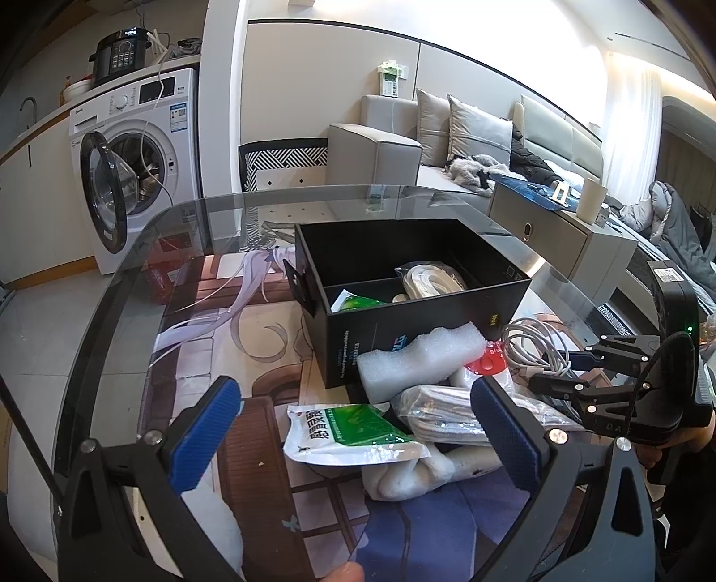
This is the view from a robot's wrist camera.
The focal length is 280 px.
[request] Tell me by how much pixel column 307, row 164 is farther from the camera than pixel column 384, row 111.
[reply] 0.20 m.
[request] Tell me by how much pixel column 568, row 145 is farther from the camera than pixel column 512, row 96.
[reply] 0.25 m.
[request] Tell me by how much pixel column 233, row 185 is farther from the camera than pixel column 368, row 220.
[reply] 0.79 m.
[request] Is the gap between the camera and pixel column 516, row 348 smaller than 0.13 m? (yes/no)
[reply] No.
